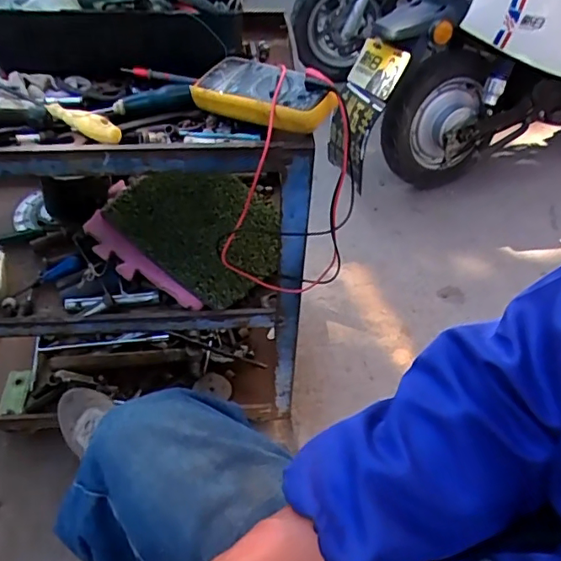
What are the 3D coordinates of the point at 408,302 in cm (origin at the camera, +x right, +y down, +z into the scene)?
(32.0, 5.6, 133.7)

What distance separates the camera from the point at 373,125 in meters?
1.36

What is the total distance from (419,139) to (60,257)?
3.344ft

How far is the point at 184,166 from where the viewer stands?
2.022 ft

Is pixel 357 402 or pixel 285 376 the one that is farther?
pixel 357 402

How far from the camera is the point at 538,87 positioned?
148.1 centimetres

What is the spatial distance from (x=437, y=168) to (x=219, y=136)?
1.05 m

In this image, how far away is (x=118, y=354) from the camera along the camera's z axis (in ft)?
3.55

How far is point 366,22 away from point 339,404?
139.7 cm

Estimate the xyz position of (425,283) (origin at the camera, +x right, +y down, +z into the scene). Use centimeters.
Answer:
(37.1, 0.8, 137.0)

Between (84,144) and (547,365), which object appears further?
(84,144)

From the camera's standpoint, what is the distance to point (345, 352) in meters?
1.24

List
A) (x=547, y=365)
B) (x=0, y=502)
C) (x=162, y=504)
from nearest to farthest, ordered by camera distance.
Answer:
(x=547, y=365) < (x=162, y=504) < (x=0, y=502)

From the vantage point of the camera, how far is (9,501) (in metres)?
1.02

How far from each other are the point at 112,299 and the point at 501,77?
113.3cm

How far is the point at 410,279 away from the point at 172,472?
1.05m

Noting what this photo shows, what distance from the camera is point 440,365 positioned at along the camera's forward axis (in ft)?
1.25

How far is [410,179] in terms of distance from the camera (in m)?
1.57

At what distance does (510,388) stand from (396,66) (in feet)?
3.81

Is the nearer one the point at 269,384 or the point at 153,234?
the point at 153,234

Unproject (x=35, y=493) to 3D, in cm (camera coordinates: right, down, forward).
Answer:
(-47.1, 41.0, 103.4)

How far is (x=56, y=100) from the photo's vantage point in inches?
25.16

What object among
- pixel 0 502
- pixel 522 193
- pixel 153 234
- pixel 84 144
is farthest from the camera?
pixel 522 193
